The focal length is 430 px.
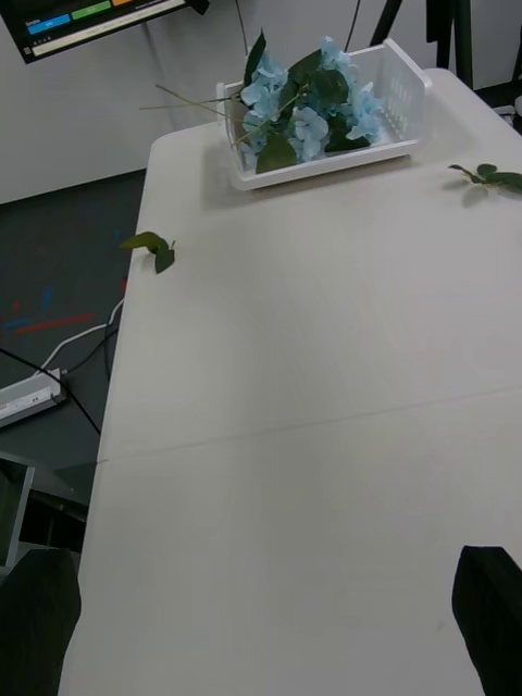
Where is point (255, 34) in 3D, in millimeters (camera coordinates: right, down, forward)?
(-2, -1543, 2067)

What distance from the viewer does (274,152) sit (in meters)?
0.809

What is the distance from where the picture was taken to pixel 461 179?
28.03 inches

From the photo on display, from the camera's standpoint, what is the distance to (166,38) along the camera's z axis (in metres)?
2.047

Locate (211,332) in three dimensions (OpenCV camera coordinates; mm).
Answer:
(-62, -24, 606)

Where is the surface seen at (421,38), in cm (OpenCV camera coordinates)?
(85.6, -160.6, 218.1)

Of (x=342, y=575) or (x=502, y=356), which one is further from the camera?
(x=502, y=356)

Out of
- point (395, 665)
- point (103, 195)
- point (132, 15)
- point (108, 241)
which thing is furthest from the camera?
point (103, 195)

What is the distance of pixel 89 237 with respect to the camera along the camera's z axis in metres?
2.270

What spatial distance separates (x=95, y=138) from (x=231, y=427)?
8.112 feet

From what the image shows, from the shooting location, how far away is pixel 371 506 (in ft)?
1.362

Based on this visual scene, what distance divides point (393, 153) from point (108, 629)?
805 millimetres

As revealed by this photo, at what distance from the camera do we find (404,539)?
1.280 feet

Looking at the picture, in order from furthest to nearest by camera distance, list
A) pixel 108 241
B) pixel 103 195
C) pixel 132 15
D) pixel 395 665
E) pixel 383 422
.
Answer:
pixel 103 195 → pixel 108 241 → pixel 132 15 → pixel 383 422 → pixel 395 665

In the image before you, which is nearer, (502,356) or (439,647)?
(439,647)

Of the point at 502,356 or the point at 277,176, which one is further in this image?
the point at 277,176

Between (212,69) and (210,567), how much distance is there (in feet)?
7.940

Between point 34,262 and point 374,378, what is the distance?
221.8 cm

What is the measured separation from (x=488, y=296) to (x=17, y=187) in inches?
112.79

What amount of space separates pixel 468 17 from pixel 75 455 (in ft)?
5.499

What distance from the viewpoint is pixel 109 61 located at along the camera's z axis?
6.905 ft

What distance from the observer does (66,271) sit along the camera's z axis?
212.2 centimetres

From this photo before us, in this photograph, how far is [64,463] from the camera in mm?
1414
